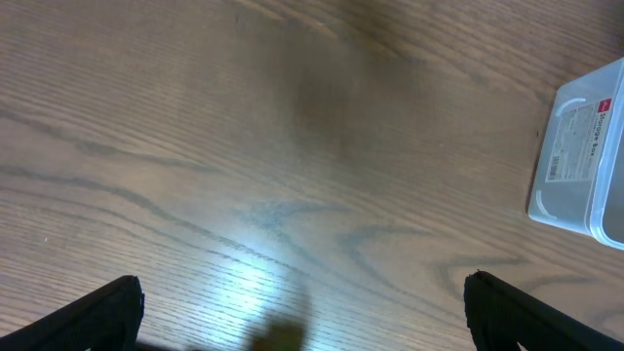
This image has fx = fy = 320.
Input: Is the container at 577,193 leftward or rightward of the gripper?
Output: right
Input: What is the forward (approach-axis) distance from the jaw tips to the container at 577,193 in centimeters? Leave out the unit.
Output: 17.9
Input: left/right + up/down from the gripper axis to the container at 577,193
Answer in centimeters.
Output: 24.0 to the right, 6.8 down
